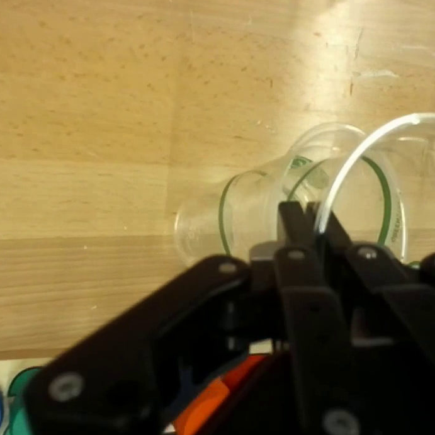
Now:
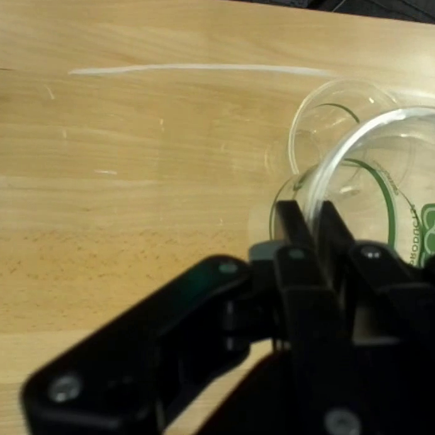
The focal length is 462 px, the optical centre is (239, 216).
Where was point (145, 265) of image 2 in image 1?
[145, 49]
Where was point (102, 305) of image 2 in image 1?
[80, 102]
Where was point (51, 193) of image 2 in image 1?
out of view
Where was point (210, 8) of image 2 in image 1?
out of view
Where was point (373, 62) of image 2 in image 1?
out of view
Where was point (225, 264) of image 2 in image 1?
on the gripper
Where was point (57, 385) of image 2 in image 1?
on the gripper
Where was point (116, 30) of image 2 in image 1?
out of view
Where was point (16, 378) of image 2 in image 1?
out of view
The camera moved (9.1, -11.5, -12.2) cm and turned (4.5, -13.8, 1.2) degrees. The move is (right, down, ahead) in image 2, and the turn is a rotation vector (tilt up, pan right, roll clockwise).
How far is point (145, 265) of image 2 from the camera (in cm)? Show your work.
Same point in image 1: (145, 49)
Lens distortion: small
Corrected for the turn = (145, 49) rotated by (-4.5, 13.8, -1.2) degrees = (256, 93)
Parallax in y = 93 − 265 = -172 px
Pixels from centre = 93 − 216 = -123 px
Depth = (focal length × move down − pixels from centre × move ahead) ÷ parallax = (462 × (-11.5) − (-123) × (-12.2)) ÷ (-172) = (-5313 − 1500.6) ÷ (-172) = -6813.6 ÷ (-172) = 39.6 cm
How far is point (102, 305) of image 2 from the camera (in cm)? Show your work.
Same point in image 1: (80, 102)
Lens distortion: small
Corrected for the turn = (80, 102) rotated by (-4.5, 13.8, -1.2) degrees = (197, 147)
Parallax in y = 147 − 305 = -158 px
Pixels from centre = 147 − 216 = -69 px
Depth = (focal length × move down − pixels from centre × move ahead) ÷ parallax = (462 × (-11.5) − (-69) × (-12.2)) ÷ (-158) = (-5313 − 841.8) ÷ (-158) = -6154.8 ÷ (-158) = 39.0 cm
